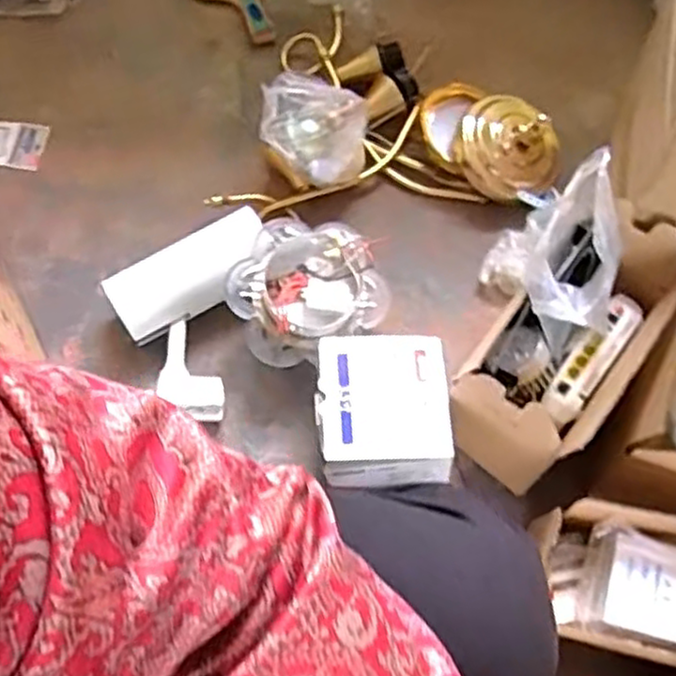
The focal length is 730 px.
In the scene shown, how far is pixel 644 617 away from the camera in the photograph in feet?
1.854

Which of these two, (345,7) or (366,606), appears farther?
(345,7)

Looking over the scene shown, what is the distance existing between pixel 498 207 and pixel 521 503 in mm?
360

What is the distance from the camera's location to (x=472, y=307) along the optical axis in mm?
839

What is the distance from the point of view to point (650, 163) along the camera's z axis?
636 mm

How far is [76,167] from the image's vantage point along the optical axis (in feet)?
3.046

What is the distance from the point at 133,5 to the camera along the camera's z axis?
103.7 cm

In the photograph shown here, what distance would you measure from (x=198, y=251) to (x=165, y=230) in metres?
0.128

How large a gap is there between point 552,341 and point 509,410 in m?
0.085

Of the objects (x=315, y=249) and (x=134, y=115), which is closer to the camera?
(x=315, y=249)

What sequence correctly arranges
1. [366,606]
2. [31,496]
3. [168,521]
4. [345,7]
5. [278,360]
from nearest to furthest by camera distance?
[31,496] → [168,521] → [366,606] → [278,360] → [345,7]

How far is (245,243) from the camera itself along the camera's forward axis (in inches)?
30.18

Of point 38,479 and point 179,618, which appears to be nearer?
point 38,479

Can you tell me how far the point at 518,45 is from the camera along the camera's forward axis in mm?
1082

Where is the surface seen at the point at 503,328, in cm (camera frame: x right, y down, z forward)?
(14.1, -0.8, 62.3)

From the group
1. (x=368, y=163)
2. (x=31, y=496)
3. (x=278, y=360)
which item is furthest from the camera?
(x=368, y=163)

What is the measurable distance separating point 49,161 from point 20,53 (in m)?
0.177

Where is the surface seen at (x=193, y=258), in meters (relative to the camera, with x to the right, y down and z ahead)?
(-0.154, -0.084, 0.770)

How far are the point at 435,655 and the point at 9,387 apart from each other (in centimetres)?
15.9

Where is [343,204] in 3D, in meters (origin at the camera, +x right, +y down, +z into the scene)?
(0.005, -0.161, 0.884)

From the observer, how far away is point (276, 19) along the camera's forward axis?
1.045 metres

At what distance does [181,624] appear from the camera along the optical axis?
0.198 meters

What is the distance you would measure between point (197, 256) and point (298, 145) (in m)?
0.170
